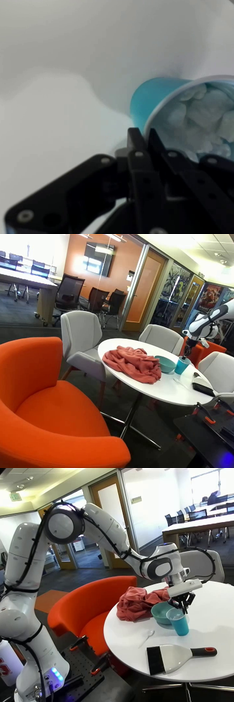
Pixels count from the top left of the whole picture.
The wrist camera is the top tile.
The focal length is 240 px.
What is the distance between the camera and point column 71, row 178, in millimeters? 105 millimeters.
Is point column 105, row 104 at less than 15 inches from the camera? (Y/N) Y.
